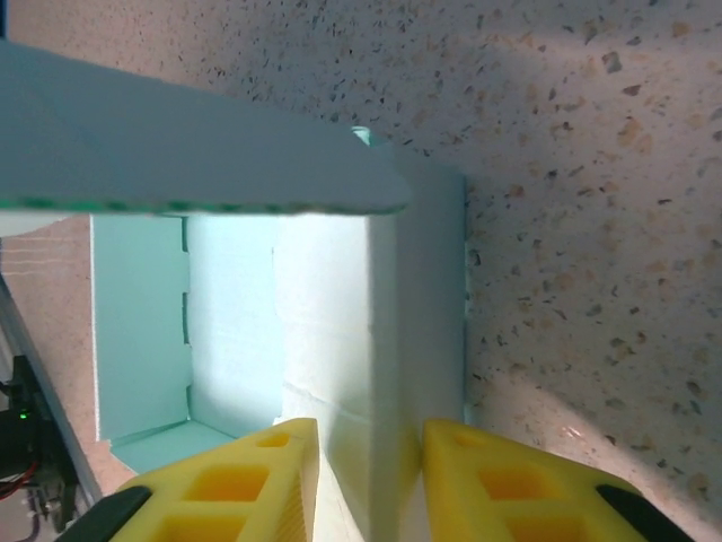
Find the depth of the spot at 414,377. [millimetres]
93 millimetres

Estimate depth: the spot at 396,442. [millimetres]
86 millimetres

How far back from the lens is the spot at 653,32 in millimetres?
87 millimetres

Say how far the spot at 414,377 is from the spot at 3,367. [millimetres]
665 millimetres

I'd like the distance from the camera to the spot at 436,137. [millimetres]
122 millimetres

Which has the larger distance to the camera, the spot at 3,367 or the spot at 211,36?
the spot at 3,367

